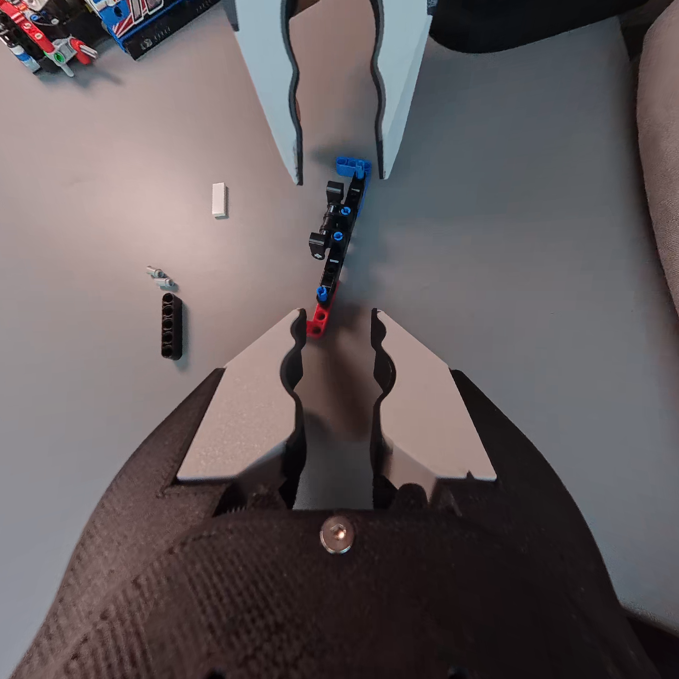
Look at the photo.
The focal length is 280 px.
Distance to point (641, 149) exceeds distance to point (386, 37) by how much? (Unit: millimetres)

about 48 millimeters

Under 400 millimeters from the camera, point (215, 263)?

yes

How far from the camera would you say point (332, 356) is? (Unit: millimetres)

about 159 millimeters

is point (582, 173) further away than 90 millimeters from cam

yes

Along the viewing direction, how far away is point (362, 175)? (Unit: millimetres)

about 176 millimeters

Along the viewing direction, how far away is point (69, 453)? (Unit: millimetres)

about 153 millimeters

